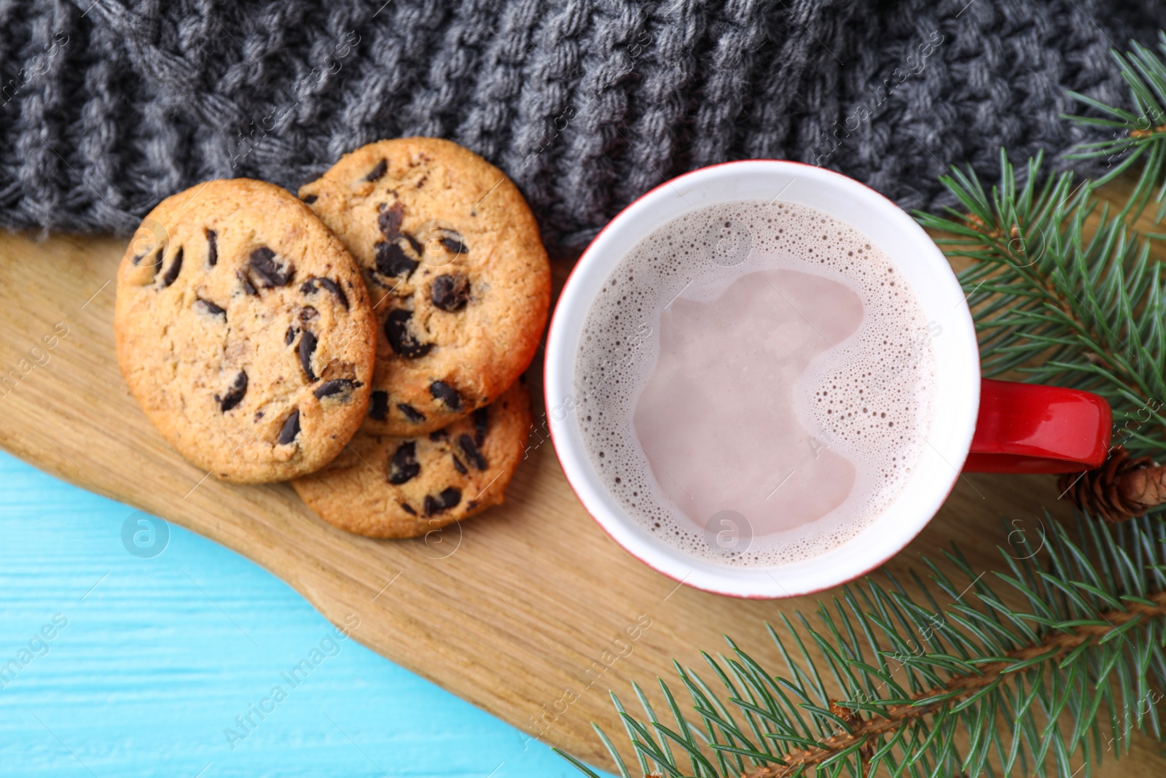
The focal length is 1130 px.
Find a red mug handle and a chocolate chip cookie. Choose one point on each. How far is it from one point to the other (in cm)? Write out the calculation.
Red mug handle: pixel (1038, 429), depth: about 22.9 cm
Chocolate chip cookie: pixel (245, 330), depth: about 26.8 cm
Difference across the image: about 17.5 cm
Depth difference = 26.8 - 22.9 = 3.9 cm
Distance = sqrt(difference across the image^2 + depth difference^2) = sqrt(17.5^2 + 3.9^2) = 17.9 cm
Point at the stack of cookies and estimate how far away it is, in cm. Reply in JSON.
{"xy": [345, 334], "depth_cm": 26.2}
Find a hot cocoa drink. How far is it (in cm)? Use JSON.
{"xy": [757, 383], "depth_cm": 25.0}
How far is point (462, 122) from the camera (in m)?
0.285
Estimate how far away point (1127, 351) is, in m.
0.242
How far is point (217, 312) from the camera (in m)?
0.269
